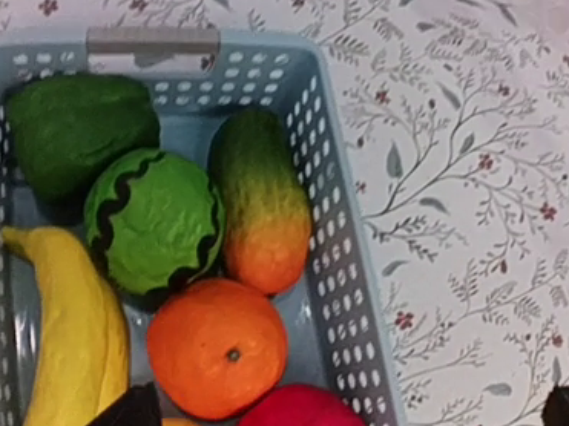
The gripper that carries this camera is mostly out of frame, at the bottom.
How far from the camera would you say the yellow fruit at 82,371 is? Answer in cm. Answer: about 20.4 cm
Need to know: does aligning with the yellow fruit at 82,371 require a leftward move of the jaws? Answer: yes
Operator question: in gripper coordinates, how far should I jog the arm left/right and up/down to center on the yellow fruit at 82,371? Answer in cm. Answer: left 12.4 cm; down 9.1 cm
